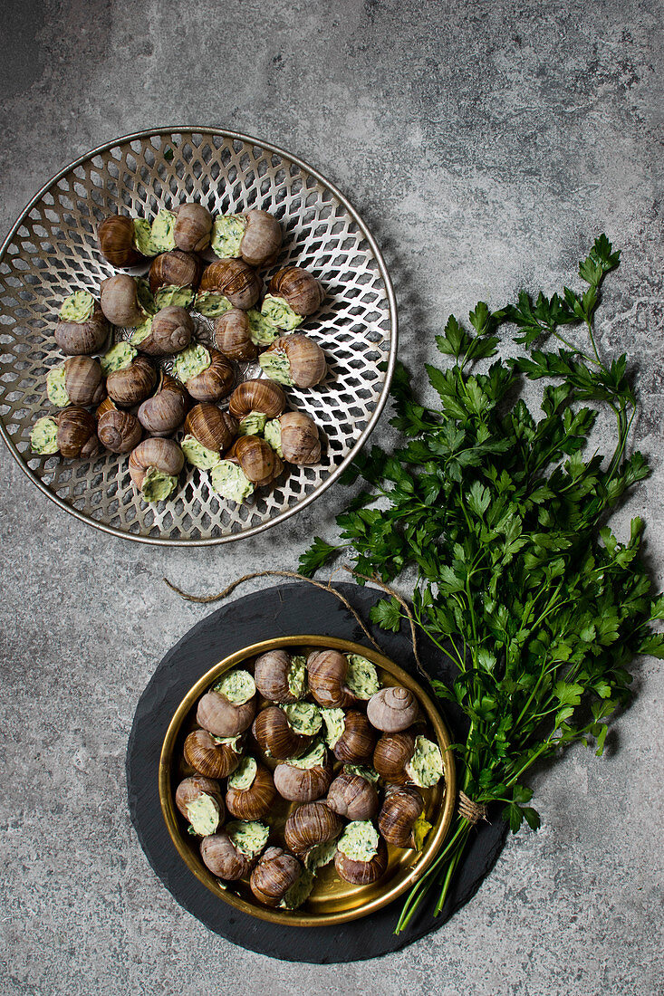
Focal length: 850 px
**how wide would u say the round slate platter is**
0.262 metres

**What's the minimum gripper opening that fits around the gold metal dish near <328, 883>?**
0.192 metres

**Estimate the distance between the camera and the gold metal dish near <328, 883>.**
0.578 metres

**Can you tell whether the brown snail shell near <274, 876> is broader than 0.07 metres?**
No

